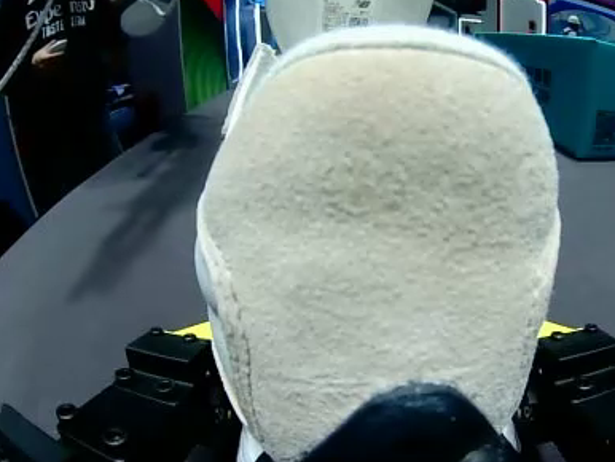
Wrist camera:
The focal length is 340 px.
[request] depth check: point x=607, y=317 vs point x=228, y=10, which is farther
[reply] point x=228, y=10
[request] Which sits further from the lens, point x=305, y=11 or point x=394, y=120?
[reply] point x=305, y=11
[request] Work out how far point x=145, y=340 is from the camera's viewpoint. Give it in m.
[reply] roughly 0.080 m
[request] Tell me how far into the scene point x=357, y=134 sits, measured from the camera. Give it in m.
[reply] roughly 0.046 m
